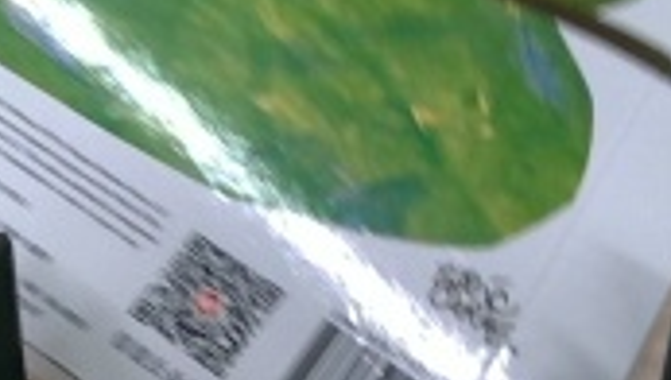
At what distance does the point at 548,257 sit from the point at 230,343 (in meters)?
0.044

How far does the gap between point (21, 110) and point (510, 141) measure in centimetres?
6.8

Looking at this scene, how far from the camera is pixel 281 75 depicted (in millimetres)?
122

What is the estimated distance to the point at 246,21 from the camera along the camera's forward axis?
0.126 metres

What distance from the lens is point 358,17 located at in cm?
12.9

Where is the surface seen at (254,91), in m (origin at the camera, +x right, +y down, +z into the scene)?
(-0.012, -0.014, 0.120)

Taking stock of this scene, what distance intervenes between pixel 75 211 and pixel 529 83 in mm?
68

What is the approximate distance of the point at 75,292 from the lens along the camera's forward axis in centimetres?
10.3

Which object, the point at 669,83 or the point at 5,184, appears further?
the point at 669,83

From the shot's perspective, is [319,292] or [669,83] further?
[669,83]

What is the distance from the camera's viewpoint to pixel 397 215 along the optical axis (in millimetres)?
114

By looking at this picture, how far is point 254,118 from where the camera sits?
118 mm

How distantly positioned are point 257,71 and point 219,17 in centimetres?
1.1

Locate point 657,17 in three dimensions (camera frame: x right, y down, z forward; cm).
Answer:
(5.1, -2.7, 14.0)

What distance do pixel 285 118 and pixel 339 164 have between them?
0.034 ft

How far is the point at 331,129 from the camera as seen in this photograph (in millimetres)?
119

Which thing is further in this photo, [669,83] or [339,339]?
[669,83]

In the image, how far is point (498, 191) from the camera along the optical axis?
0.119 m

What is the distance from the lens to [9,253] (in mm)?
82

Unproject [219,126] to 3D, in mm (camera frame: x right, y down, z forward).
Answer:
(-16, -9, 117)
